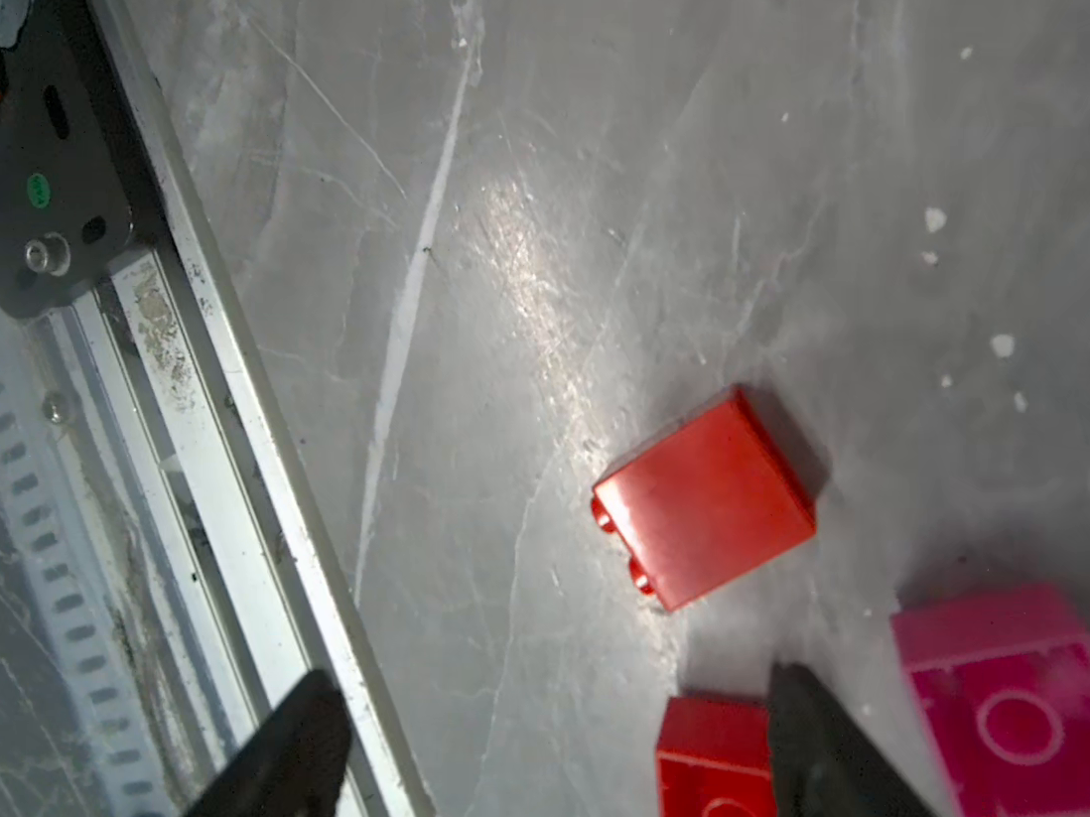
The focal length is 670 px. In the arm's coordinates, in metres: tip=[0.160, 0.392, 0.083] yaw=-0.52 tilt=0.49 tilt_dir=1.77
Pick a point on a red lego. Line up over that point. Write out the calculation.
Red lego: pixel (707, 508)
Going straight down, the gripper lands at: (638, 546)
Gap right in the image ≈ 0.014 m
Gap up in the image ≈ 0.009 m
Image right, in the arm's axes = (cos(yaw), sin(yaw)) = (cos(-0.52), sin(-0.52)) = (0.868, -0.497)
Image up, in the arm's axes = (-sin(yaw), cos(yaw)) = (0.497, 0.868)
Move = gap right × image right + gap up × image up = 0.014 × (0.868, -0.497) + 0.009 × (0.497, 0.868) = (0.017, 0.001) m
Target = tip + move = (0.160, 0.392) + (0.017, 0.001) = (0.177, 0.393) m
Length of the move = √(0.017² + 0.001²) = 0.017 m
Lined up to begin with (within 0.02 m)? 0.017 < 0.02, so yes
